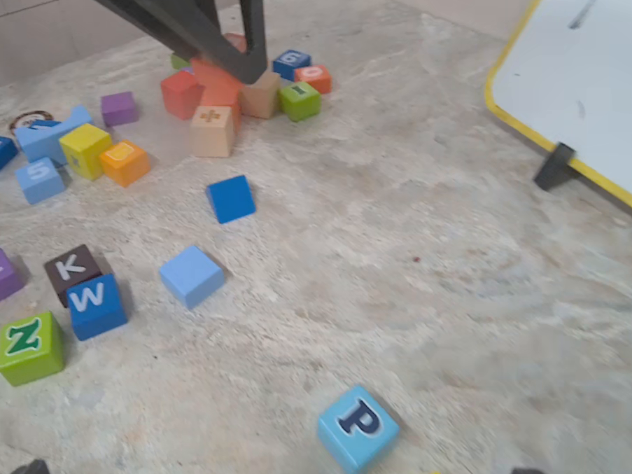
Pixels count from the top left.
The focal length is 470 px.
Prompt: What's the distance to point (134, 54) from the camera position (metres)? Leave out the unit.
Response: 0.549

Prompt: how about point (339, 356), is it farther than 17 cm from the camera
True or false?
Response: True

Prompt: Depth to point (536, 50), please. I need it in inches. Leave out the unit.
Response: 14.8

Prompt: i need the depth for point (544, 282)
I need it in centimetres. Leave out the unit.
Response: 31.5

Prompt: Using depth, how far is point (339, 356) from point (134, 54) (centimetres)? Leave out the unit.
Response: 44.9

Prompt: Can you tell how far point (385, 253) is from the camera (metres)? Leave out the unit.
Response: 0.332

